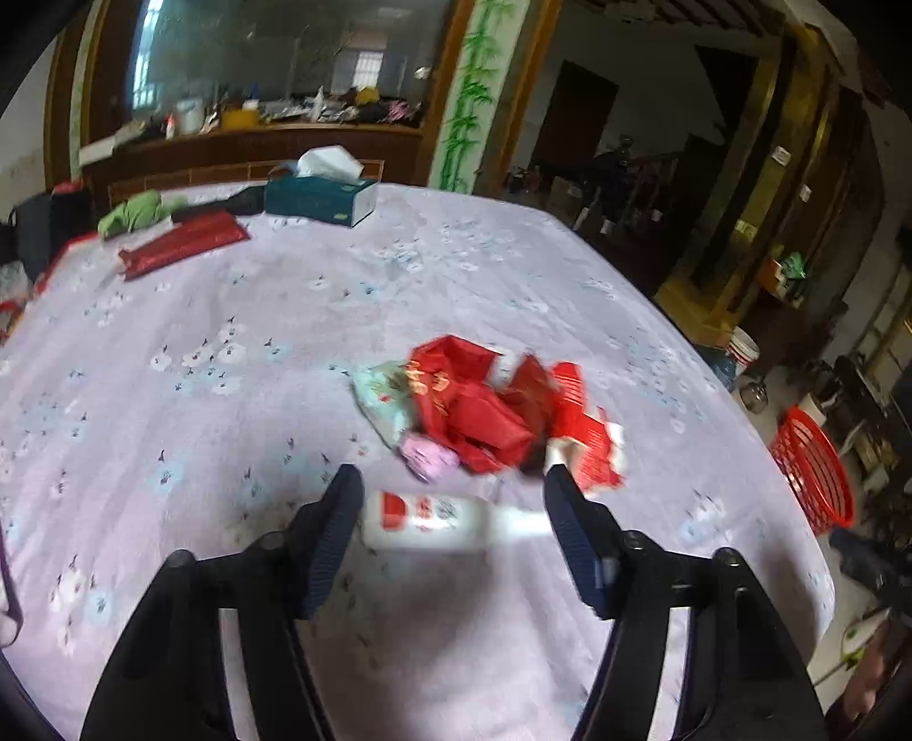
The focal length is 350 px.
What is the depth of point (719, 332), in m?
1.780
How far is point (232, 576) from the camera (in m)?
0.058
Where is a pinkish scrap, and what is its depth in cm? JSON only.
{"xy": [428, 454], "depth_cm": 18.5}
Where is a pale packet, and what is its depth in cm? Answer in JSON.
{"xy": [382, 399], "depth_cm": 20.7}
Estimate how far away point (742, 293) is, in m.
1.573
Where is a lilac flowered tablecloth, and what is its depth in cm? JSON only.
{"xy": [228, 320], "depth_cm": 24.8}
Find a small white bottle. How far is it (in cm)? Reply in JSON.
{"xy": [428, 522], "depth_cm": 15.1}
